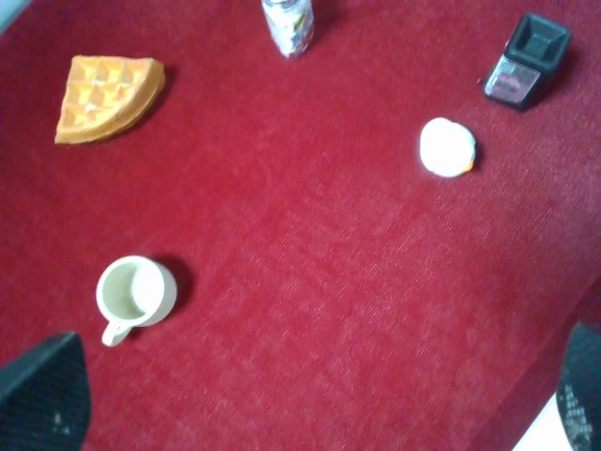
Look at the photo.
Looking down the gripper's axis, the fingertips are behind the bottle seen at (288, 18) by 0.390 m.
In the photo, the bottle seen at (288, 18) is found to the left of the gripper.
